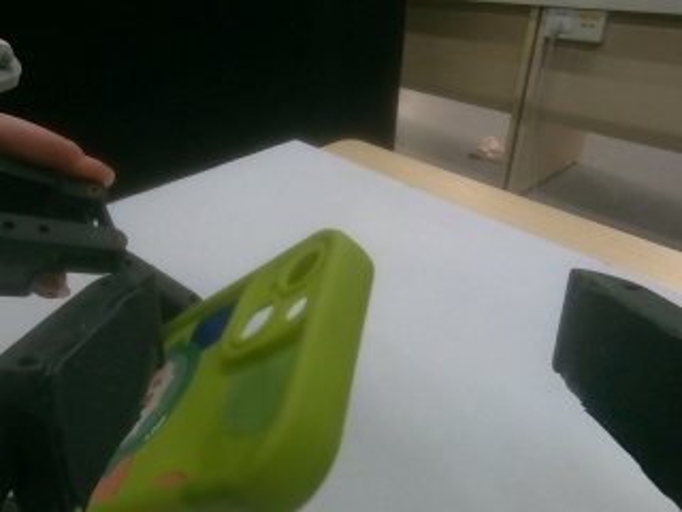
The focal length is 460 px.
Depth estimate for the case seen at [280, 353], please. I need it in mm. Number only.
96

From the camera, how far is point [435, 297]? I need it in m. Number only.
0.343

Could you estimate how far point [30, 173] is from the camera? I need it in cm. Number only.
15.2

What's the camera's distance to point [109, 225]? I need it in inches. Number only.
6.8

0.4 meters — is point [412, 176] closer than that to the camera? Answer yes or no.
no

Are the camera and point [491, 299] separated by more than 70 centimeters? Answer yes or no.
no

